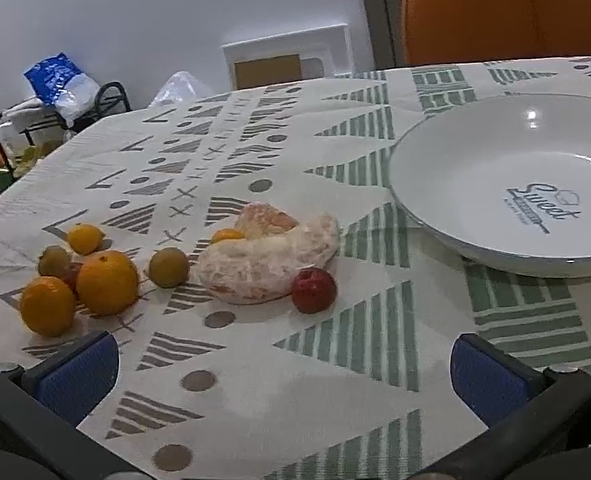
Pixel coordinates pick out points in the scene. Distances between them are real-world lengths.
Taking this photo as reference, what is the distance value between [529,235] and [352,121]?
0.231 meters

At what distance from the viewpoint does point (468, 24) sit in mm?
724

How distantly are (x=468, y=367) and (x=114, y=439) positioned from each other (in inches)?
7.23

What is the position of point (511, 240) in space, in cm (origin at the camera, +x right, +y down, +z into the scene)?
(12.7, 0.1, 28.8)

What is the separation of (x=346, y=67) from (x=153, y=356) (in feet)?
5.397

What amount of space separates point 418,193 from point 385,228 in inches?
1.23

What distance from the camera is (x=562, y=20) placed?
724 mm

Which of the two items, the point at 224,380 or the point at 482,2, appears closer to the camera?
the point at 224,380

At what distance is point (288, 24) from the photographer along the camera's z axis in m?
1.728

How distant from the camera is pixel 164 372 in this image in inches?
10.51

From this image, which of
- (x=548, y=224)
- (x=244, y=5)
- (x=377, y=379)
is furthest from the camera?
(x=244, y=5)

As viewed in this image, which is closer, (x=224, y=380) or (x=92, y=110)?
(x=224, y=380)

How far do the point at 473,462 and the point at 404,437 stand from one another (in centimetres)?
15.4

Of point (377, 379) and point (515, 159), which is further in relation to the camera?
point (515, 159)

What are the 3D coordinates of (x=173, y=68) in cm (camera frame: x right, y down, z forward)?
(-47.0, -66.1, 190.0)

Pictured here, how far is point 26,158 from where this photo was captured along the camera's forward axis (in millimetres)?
2078

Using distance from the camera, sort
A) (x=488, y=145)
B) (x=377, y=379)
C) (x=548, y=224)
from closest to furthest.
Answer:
1. (x=377, y=379)
2. (x=548, y=224)
3. (x=488, y=145)

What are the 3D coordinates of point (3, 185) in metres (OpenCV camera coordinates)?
(-1.378, -0.242, 2.171)

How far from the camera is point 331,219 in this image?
314 millimetres

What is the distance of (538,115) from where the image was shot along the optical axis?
361mm

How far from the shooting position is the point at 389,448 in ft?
0.665

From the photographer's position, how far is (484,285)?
0.270 meters

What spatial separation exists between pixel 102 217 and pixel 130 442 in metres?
0.237
